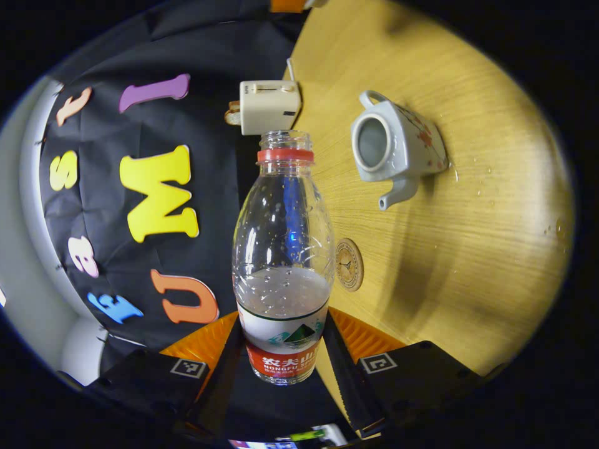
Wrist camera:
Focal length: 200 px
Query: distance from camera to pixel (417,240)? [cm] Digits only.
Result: 17.2
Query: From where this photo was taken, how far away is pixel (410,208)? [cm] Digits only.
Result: 17.8
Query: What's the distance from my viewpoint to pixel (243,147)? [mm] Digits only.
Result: 635
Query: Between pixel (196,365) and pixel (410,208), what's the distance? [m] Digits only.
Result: 0.216
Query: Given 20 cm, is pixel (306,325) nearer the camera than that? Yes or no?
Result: Yes.
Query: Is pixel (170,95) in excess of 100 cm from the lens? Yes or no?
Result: No.
